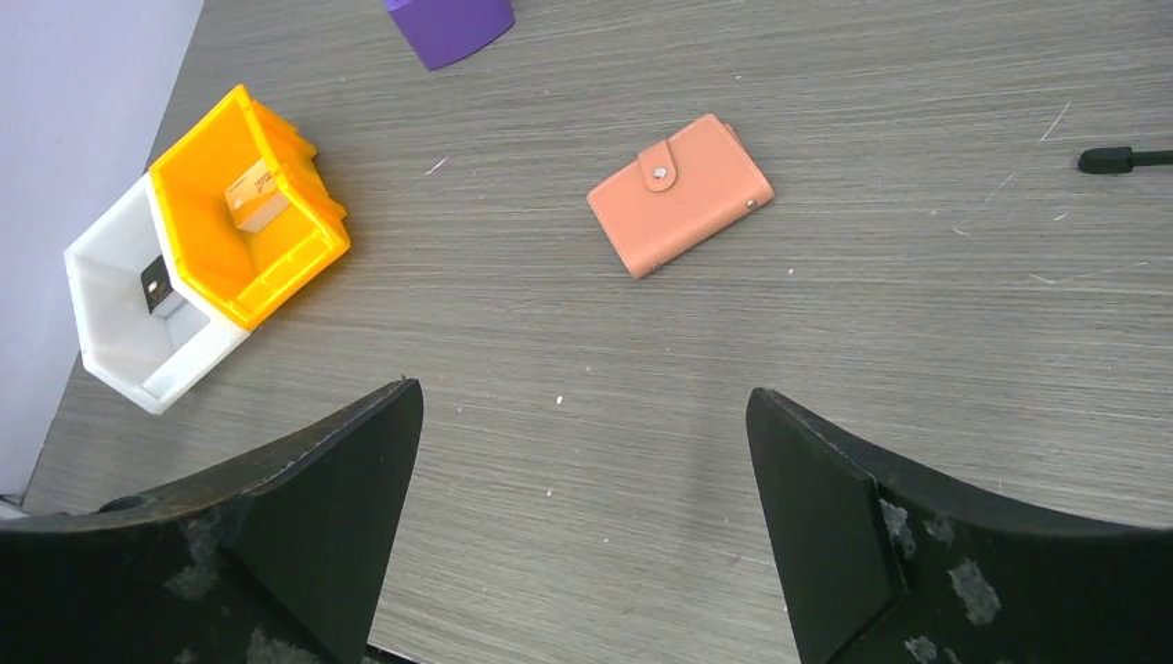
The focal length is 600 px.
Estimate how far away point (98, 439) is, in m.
0.589
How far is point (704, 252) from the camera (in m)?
0.401
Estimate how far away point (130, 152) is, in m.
0.712
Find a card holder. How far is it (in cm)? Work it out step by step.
Pixel: (690, 186)
Opposite edges: (608, 234), (745, 152)
Apparent size = √((745 - 608)² + (234 - 152)²) = 160 px
Real size ≈ 10.4 cm
Depth = focal length × real size / apparent size = 600 × 10.4 / 160 = 39.0 cm
